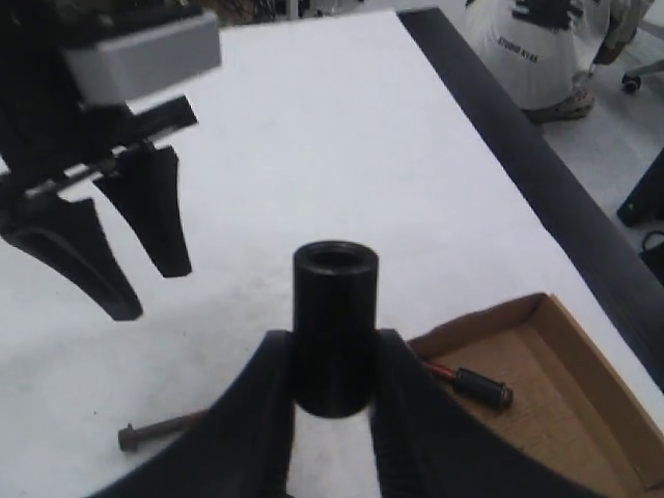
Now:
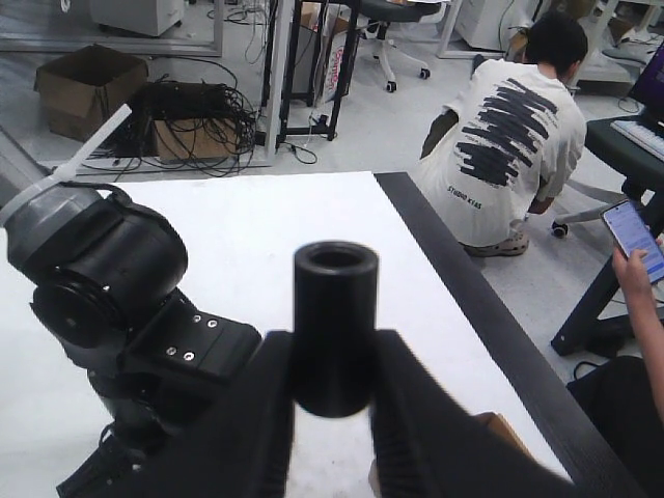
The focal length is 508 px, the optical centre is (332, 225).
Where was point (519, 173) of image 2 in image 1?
[584, 12]
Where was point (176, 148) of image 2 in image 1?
hidden
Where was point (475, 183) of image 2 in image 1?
[530, 30]
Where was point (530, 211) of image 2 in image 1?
[596, 61]
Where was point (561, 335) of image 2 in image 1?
[629, 204]
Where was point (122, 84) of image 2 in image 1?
out of view
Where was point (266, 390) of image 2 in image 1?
on the gripper
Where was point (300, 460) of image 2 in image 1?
hidden
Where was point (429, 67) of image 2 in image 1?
out of view
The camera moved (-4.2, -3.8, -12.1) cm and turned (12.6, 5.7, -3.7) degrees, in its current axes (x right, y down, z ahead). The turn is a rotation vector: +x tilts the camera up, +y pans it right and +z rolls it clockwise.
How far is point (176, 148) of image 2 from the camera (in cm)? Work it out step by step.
In image 1: hidden, so can't triangulate
Depth ≈ 194.5 cm
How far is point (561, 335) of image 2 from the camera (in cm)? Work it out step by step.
In image 1: (629, 204)
Lens distortion: small
Corrected for the turn = (629, 204) rotated by (-12.6, -5.7, 3.7) degrees = (567, 332)
Disparity in x = 567 - 561 = 6 px, too small to triangulate
Depth ≈ 165.2 cm
